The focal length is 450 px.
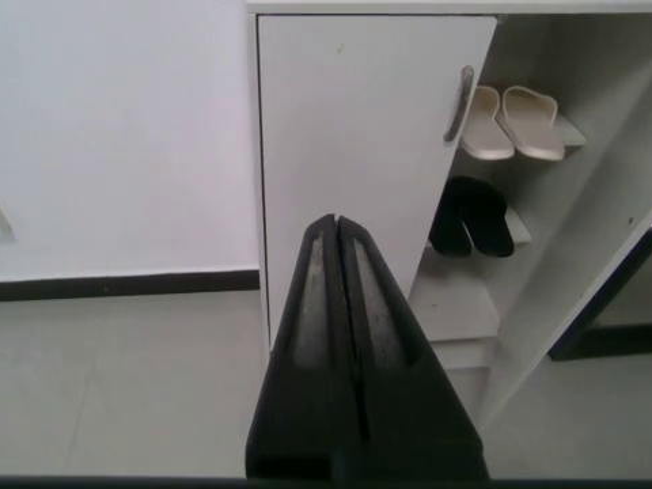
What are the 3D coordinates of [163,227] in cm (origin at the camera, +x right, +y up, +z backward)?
(-40.7, 4.3, -108.8)

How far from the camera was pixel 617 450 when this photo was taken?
1074 millimetres

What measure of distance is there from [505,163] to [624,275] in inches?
13.24

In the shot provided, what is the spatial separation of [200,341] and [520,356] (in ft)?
2.589

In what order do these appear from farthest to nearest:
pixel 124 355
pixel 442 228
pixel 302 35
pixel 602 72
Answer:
1. pixel 124 355
2. pixel 442 228
3. pixel 602 72
4. pixel 302 35

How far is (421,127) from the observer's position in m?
0.612

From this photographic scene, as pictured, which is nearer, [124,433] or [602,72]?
[602,72]

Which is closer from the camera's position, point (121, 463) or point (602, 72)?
point (602, 72)

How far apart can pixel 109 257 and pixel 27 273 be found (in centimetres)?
23.4

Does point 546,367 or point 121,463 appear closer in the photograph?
point 121,463

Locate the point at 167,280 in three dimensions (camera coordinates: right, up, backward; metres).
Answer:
(-0.439, -0.099, -1.205)

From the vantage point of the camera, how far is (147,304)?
47.72 inches

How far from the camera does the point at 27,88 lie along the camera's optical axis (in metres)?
0.808

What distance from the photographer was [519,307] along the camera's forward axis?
1.023 meters

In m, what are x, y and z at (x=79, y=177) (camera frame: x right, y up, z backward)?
(-0.548, 0.150, -0.953)

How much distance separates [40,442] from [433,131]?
1.058 m

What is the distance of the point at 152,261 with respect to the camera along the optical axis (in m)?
1.167

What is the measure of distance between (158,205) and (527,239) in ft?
2.726

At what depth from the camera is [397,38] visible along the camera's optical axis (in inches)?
20.44

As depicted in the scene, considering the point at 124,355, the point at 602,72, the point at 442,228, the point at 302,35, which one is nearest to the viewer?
the point at 302,35

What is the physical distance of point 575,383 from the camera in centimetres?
117.7

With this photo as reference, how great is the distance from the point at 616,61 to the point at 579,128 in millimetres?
120

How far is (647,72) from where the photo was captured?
26.04 inches
